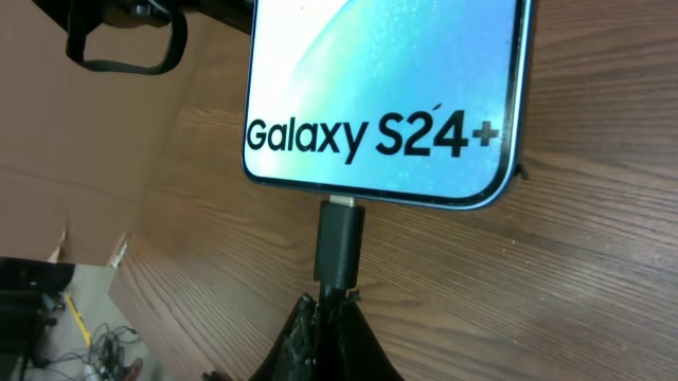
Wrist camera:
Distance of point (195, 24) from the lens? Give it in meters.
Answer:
Somewhere near 0.738 meters.
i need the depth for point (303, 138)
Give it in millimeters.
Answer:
I'd say 86 millimeters.
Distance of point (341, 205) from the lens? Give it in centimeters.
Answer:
8.4 centimeters from the camera.
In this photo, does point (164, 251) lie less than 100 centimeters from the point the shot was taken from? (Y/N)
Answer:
Y
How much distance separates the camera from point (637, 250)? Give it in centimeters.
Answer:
The camera is 24.5 centimeters from point (637, 250).
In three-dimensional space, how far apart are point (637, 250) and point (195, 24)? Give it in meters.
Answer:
Approximately 0.821 meters.
